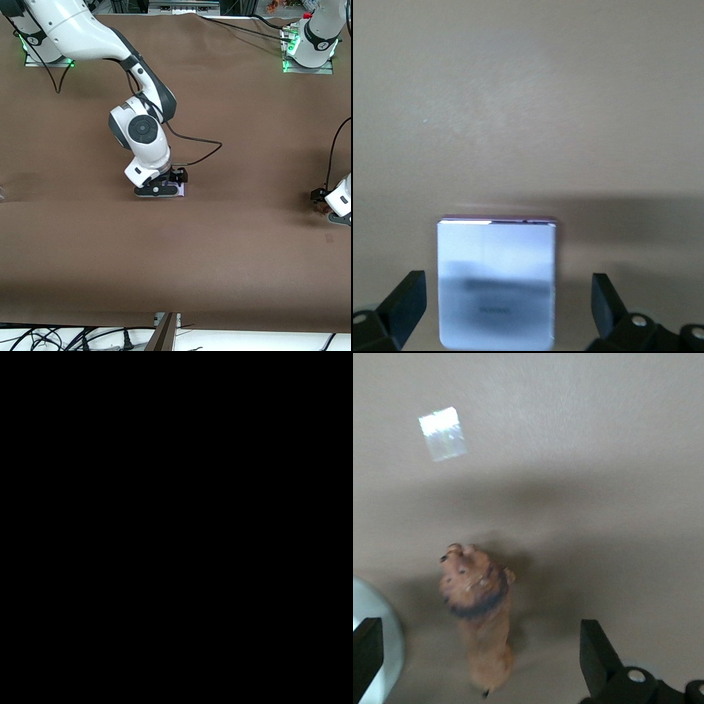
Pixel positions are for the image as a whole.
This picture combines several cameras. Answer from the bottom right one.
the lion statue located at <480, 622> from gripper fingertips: 0.003 m
